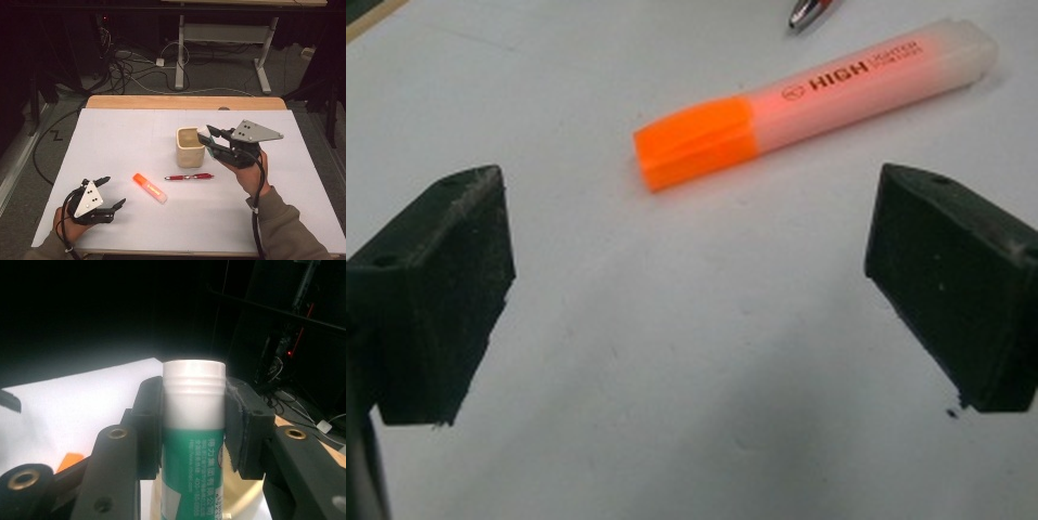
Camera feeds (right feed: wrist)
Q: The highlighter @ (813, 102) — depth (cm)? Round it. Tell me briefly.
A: In camera coordinates, the highlighter @ (813, 102) has a depth of 17 cm.
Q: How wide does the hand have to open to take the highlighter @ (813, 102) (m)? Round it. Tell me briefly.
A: To fit around the highlighter @ (813, 102), the fingers should spread 0.02 m.
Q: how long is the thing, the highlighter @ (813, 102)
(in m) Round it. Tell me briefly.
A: At its longest, the highlighter @ (813, 102) measures roughly 0.12 m.
